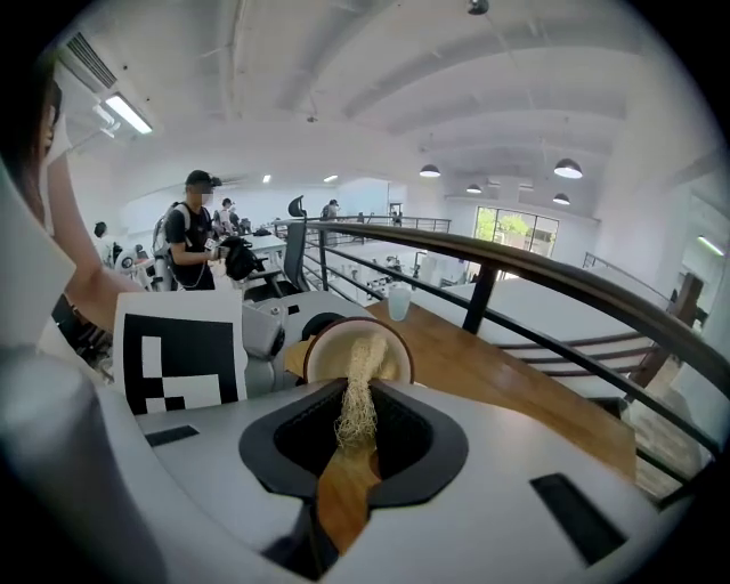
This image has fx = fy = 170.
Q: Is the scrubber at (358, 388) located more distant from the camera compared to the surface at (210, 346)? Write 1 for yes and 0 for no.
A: 1
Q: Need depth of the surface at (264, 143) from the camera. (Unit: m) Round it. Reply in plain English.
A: The distance from the camera to the surface at (264, 143) is 2.58 metres.
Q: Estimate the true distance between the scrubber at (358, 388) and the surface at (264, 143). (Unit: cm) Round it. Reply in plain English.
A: Measured in 3D, the distance from the scrubber at (358, 388) to the surface at (264, 143) is 445 centimetres.
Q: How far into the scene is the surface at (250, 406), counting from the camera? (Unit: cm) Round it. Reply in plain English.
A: The surface at (250, 406) is at a depth of 6 centimetres.
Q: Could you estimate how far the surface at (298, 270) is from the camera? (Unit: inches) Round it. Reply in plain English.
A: The surface at (298, 270) has a depth from the camera of 55 inches.
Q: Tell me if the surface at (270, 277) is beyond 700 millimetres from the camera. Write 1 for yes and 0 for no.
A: 1
